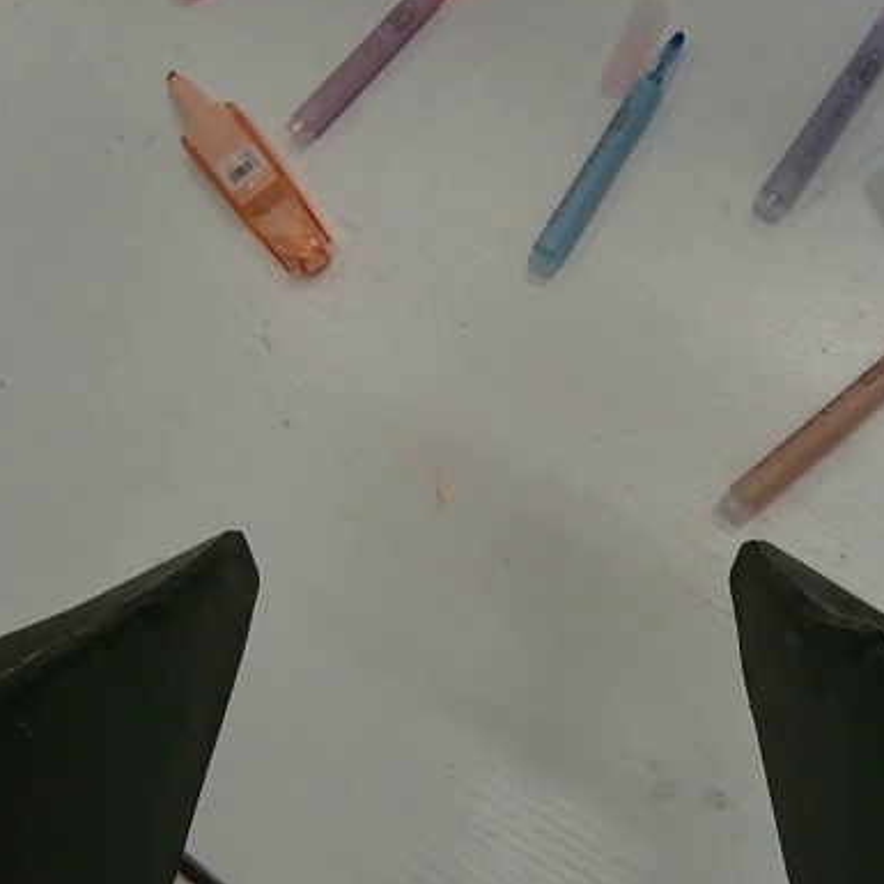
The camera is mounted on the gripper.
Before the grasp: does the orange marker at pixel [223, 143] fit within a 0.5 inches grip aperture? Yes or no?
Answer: no
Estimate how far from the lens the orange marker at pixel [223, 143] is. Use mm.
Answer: 344
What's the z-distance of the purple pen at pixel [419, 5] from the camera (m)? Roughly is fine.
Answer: 0.35
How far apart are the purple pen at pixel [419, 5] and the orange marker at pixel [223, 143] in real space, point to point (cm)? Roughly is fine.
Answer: 9
